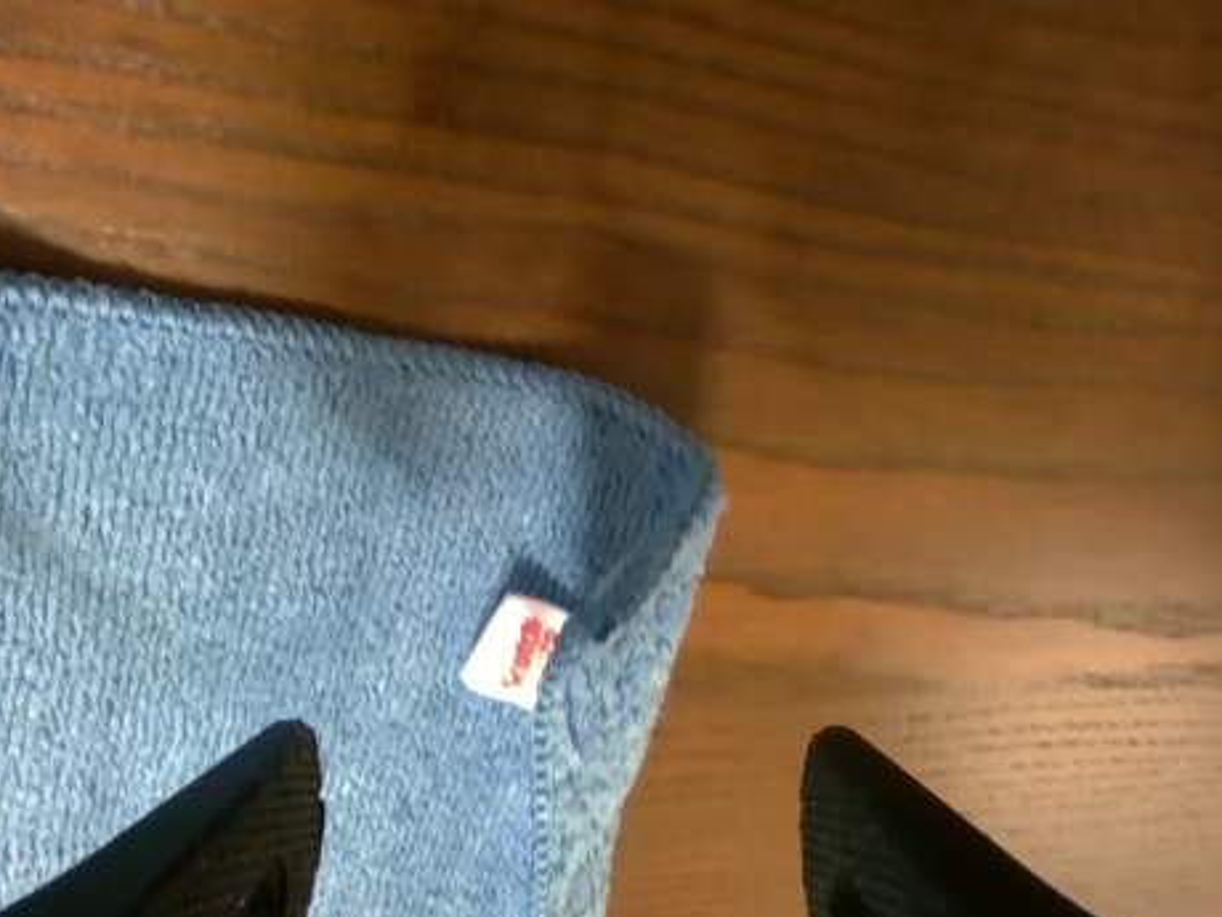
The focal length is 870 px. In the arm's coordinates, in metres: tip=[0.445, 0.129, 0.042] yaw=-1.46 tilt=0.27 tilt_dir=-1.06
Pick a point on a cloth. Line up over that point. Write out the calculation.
Cloth: pixel (115, 479)
Spot straight below the gripper: (478, 592)
Gap right in the image: about -0.052 m
Gap up in the image: about 0.024 m
Image right, in the arm's axes = (cos(yaw), sin(yaw)) = (cos(-1.46), sin(-1.46)) = (0.111, -0.994)
Image up, in the arm's axes = (-sin(yaw), cos(yaw)) = (0.994, 0.111)
Move = gap right * image right + gap up * image up = -0.052 * (0.111, -0.994) + 0.024 * (0.994, 0.111) = (0.018, 0.054) m
New position = tip + move = (0.445, 0.129) + (0.018, 0.054) = (0.463, 0.183) m
Distance to move = sqrt(0.018^2 + 0.054^2) = 0.057 m
Lined up already (within 0.02 m)? 0.057 >= 0.02, so no
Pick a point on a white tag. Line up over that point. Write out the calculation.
White tag: pixel (516, 647)
Spot straight below the gripper: (478, 592)
Gap right in the image: about 0.006 m
Gap up in the image: about -0.010 m
Image right, in the arm's axes = (cos(yaw), sin(yaw)) = (cos(-1.46), sin(-1.46)) = (0.111, -0.994)
Image up, in the arm's axes = (-sin(yaw), cos(yaw)) = (0.994, 0.111)
Move = gap right * image right + gap up * image up = 0.006 * (0.111, -0.994) + (-0.010) * (0.994, 0.111) = (-0.009, -0.007) m
New position = tip + move = (0.445, 0.129) + (-0.009, -0.007) = (0.436, 0.122) m
Distance to move = sqrt((-0.009)^2 + (-0.007)^2) = 0.011 m
Lined up already (within 0.02 m)? 0.011 < 0.02, so yes
